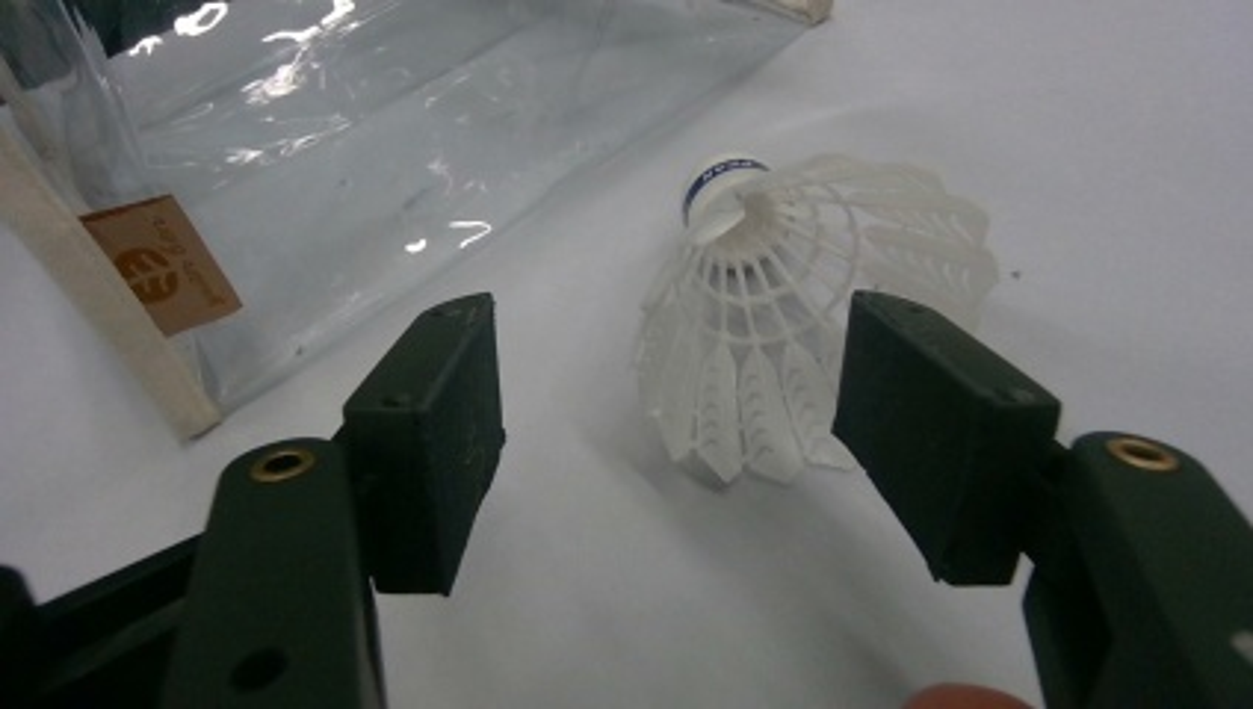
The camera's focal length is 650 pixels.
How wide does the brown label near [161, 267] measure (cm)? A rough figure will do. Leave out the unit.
2
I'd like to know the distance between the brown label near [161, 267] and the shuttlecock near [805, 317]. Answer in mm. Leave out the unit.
145
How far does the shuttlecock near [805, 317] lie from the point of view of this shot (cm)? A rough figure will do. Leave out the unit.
15
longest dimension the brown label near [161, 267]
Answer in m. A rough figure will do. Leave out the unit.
0.03
